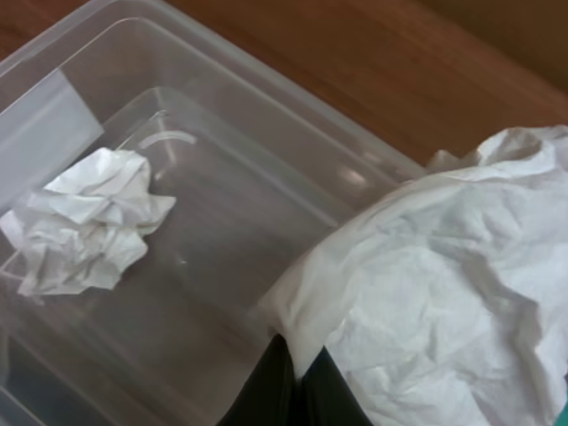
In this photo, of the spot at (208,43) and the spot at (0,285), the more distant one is the spot at (0,285).
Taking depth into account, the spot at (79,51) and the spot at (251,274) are sixteen centimetres apart.
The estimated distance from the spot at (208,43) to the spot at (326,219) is fourteen centimetres.
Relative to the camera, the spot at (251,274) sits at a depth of twenty-seven centimetres.
